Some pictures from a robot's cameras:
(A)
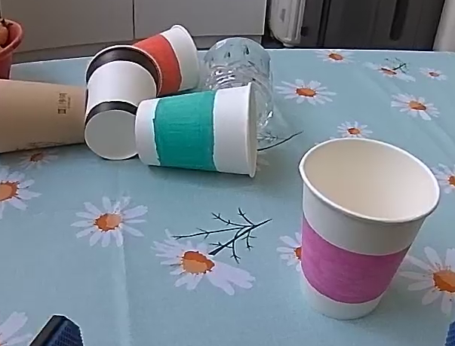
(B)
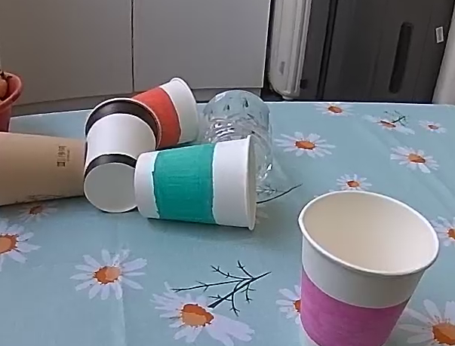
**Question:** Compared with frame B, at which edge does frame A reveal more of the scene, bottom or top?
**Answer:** Bottom

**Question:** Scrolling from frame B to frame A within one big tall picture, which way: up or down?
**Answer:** Down

